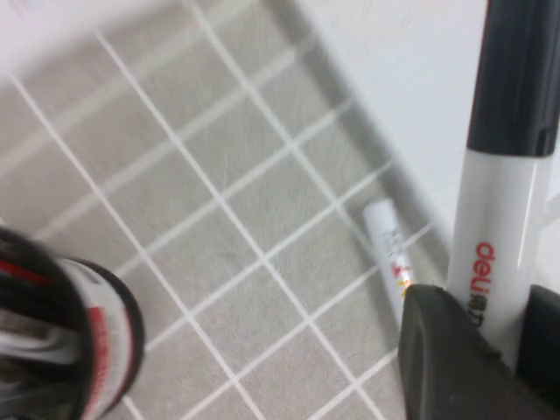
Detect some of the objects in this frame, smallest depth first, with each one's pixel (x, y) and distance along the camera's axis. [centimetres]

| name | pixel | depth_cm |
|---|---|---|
| white tube | [500, 206] | 9.7 |
| white tube | [380, 217] | 28.2 |

